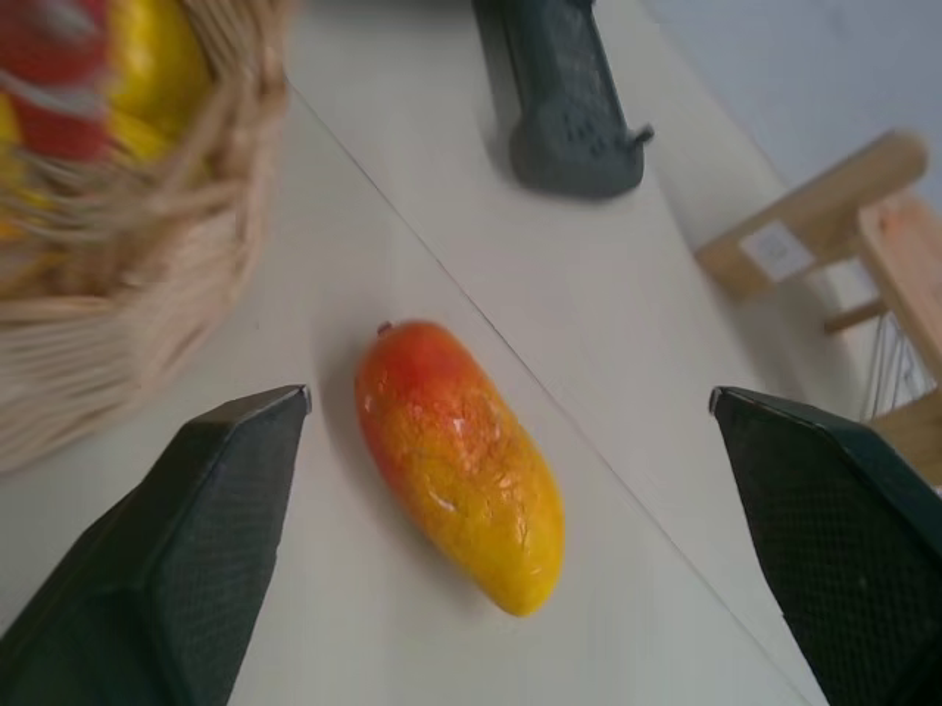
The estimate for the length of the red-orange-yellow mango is 113 mm.
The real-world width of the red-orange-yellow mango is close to 54 mm.
